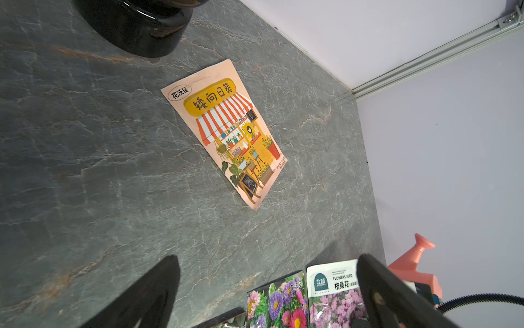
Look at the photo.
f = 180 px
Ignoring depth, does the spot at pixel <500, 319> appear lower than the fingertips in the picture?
yes
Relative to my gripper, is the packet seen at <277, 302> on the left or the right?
right
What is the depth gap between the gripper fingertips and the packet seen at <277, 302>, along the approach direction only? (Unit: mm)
78
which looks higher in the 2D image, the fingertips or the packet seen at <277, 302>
the fingertips
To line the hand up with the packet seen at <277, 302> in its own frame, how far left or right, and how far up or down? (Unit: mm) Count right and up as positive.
17, -180
